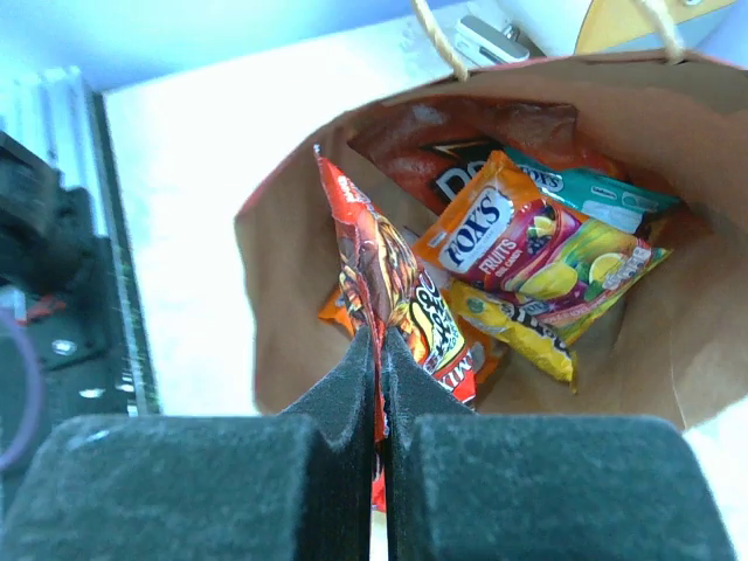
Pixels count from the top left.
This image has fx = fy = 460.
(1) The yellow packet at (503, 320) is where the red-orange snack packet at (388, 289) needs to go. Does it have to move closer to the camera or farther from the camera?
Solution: farther
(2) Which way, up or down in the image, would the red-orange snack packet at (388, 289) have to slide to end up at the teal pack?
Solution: up
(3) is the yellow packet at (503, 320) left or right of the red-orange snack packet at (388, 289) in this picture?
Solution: right
